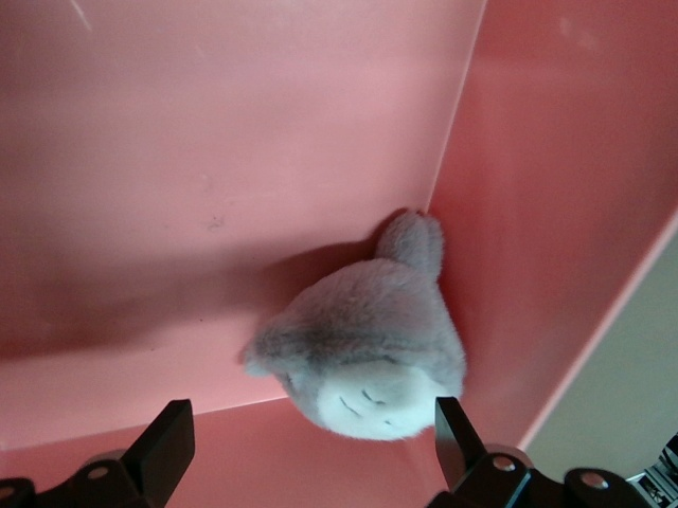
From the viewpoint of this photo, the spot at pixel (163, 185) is 156 mm away.
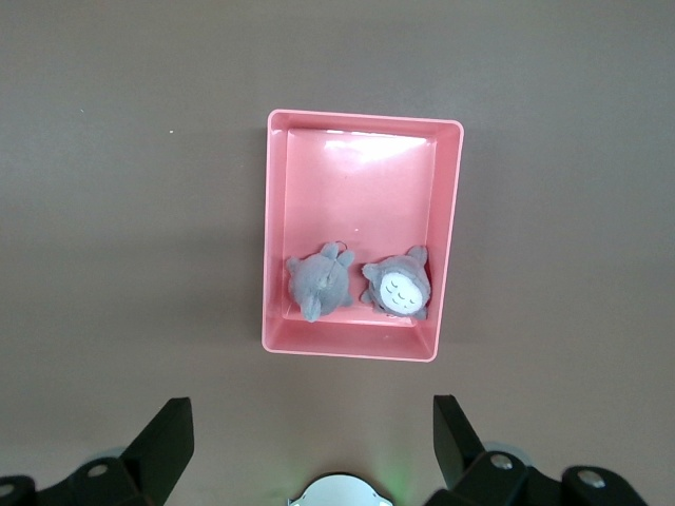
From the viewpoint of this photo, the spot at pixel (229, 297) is 649 mm away.
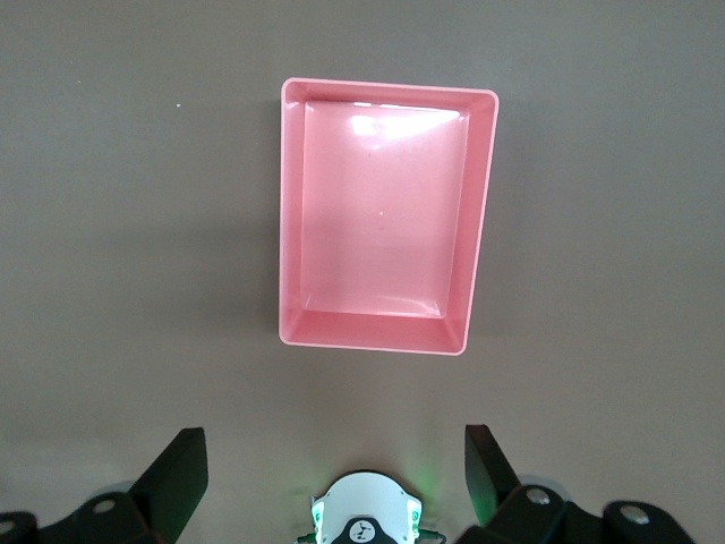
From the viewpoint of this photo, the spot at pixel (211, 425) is 718 mm away.
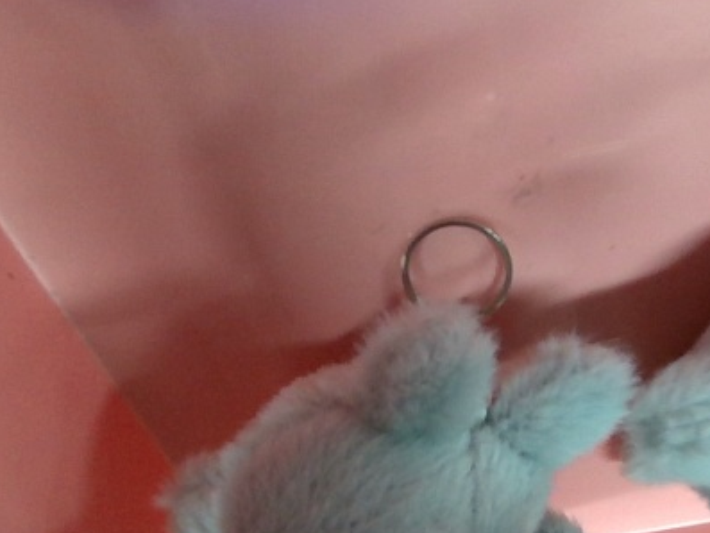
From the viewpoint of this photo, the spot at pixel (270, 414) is 127 mm away.
